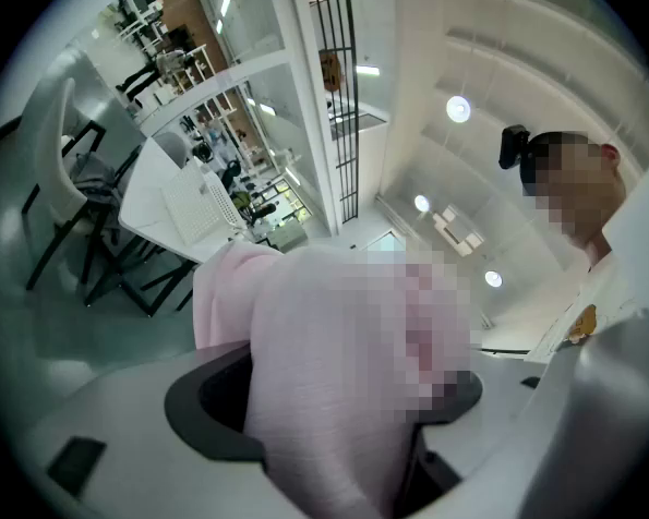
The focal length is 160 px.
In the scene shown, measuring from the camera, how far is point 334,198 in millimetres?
4808

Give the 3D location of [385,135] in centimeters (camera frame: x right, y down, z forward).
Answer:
(180.8, -372.6, 406.3)

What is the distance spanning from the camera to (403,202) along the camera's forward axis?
19.893ft

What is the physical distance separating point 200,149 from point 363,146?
4.004 metres

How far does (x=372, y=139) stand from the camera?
13.040 ft

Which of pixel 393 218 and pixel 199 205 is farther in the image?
pixel 393 218

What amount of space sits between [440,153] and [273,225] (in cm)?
654.4

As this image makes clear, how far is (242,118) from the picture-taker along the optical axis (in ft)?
16.999

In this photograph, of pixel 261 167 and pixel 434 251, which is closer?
pixel 261 167

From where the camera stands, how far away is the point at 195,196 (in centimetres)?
55.4

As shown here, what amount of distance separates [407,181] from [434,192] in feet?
3.995

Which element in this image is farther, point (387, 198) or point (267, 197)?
point (267, 197)

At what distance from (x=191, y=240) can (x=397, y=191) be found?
731.8 cm

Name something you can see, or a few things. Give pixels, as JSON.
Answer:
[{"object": "pink cloth", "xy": [332, 391]}]

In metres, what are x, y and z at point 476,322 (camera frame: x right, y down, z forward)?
(4.965, 2.105, 4.060)

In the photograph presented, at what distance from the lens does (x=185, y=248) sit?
0.569 metres

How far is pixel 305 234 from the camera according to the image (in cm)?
631.8

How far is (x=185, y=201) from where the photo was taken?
21.69 inches
